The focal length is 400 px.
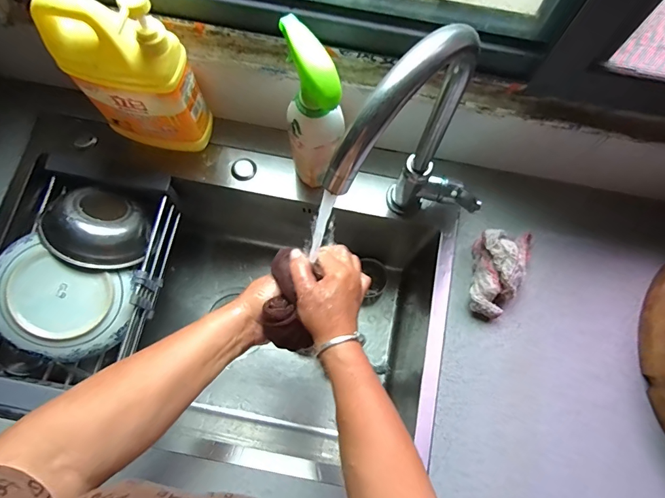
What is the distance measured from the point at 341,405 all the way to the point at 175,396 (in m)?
0.165

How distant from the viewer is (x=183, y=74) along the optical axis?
0.510 meters

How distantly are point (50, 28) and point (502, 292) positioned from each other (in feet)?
2.042

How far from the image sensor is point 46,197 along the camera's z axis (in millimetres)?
630

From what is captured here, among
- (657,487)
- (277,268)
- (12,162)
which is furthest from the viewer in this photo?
(12,162)

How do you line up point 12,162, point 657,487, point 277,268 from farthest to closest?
1. point 12,162
2. point 657,487
3. point 277,268

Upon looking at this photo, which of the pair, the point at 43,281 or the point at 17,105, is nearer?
the point at 43,281

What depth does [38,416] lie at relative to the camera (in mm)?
314

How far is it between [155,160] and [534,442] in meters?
0.685

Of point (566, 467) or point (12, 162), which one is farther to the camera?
point (12, 162)

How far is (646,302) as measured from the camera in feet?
1.912

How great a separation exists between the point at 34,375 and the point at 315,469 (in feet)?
1.442

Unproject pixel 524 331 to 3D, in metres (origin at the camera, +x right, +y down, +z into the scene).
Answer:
(0.273, 0.120, 0.565)

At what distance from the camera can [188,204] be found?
0.727 metres

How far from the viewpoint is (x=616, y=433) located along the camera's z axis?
1.745 ft

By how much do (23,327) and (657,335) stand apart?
33.90 inches

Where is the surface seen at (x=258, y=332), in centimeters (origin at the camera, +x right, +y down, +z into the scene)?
(-8.5, 9.7, 44.9)

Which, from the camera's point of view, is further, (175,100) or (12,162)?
(12,162)

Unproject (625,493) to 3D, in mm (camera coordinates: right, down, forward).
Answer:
(384, 322, 504)

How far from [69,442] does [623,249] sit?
75.5cm

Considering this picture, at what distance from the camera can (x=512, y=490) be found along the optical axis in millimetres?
496

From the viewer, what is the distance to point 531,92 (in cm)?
51.5

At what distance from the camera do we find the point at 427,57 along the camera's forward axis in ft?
0.933
